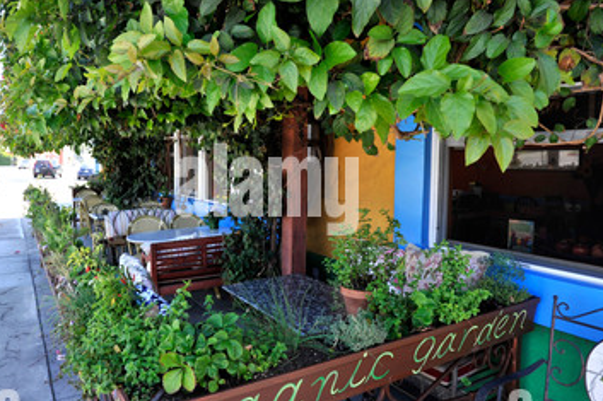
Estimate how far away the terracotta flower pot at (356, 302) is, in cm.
231.6
